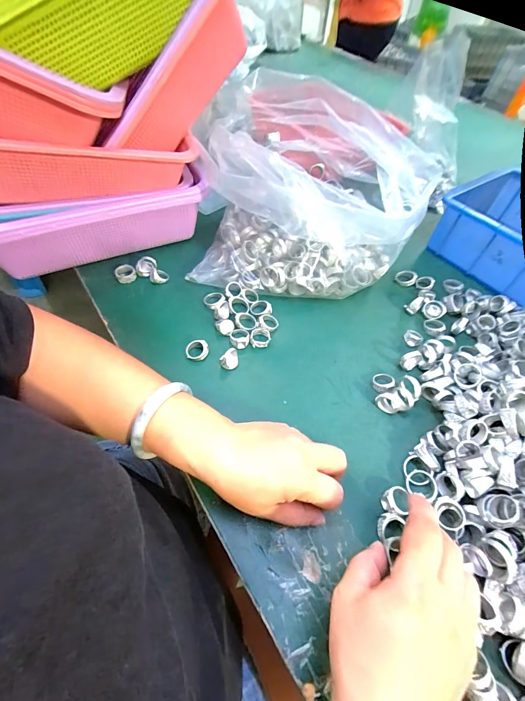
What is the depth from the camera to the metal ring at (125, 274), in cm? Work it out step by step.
Edges: (114, 274), (136, 274)
Real size parallel to the image plane ≈ 3.1 cm
Apparent size = 136 - 114 = 22 px
Focal length ≈ 320 px
Distance from the camera = focal length × real size / apparent size = 320 × 3.1 / 22 = 45.1 cm
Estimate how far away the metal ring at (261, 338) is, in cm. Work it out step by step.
Edges: (249, 338), (271, 338)
Real size parallel to the image plane ≈ 2.5 cm
Apparent size = 271 - 249 = 22 px
Distance from the camera = focal length × real size / apparent size = 320 × 2.5 / 22 = 36.4 cm
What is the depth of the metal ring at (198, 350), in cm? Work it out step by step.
Edges: (185, 350), (209, 350)
Real size parallel to the image plane ≈ 2.7 cm
Apparent size = 209 - 185 = 24 px
Distance from the camera = focal length × real size / apparent size = 320 × 2.7 / 24 = 36.0 cm
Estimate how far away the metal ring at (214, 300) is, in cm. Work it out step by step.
Edges: (205, 305), (223, 294)
Real size parallel to the image plane ≈ 2.8 cm
Apparent size = √((223 - 205)² + (305 - 294)²) = 21 px
Distance from the camera = focal length × real size / apparent size = 320 × 2.8 / 21 = 42.7 cm
